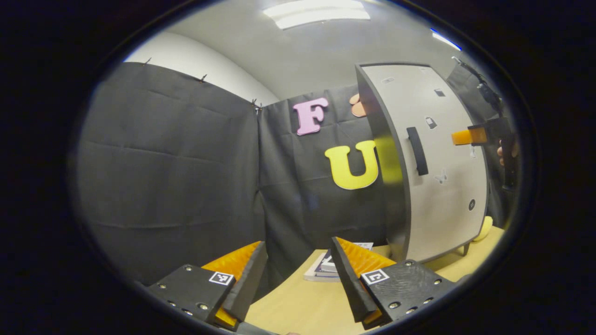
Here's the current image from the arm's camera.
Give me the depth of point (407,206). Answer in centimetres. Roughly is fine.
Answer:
31 cm.
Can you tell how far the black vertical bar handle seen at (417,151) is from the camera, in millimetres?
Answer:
282 mm.
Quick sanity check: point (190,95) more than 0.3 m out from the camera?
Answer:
Yep.
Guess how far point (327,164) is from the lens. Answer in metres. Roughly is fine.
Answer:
1.03 m.
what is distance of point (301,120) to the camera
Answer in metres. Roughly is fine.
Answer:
1.17 m.
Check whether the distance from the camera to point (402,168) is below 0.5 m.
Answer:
Yep.
